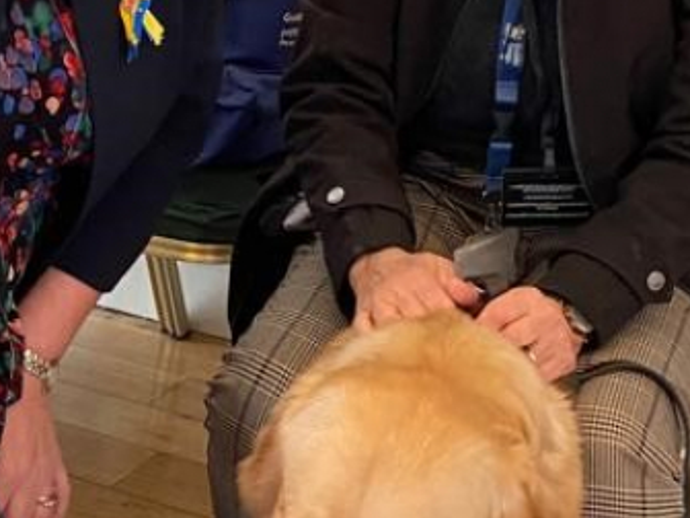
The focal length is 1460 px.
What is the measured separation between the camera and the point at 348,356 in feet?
4.69

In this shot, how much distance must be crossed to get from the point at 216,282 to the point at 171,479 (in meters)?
0.61

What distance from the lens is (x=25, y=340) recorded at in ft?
4.43

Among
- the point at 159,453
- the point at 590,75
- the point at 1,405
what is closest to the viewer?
the point at 1,405

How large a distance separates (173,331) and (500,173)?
4.63ft

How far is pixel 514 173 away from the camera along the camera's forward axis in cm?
171

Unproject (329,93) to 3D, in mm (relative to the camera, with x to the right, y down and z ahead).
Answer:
(-18, -197, 1734)

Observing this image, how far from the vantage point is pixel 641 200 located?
5.26ft

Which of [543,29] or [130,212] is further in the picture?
[543,29]

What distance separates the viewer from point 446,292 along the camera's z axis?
5.10ft

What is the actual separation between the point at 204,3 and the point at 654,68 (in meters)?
0.60

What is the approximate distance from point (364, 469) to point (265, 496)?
0.15 metres

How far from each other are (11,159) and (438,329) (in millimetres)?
469

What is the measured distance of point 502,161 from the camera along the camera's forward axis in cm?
171

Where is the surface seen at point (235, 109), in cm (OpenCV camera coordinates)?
(-16, -22, 212)

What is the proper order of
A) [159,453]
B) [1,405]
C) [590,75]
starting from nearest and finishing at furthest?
[1,405], [590,75], [159,453]

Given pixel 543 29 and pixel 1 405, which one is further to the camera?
pixel 543 29

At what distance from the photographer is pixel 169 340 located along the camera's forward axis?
9.84 feet

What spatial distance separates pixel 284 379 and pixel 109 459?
1069mm

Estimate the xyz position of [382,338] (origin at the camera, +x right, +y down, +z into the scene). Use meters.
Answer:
(0.04, 0.08, 1.44)

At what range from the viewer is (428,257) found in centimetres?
160

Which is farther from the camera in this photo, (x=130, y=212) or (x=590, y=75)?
(x=590, y=75)

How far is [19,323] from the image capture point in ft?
4.39
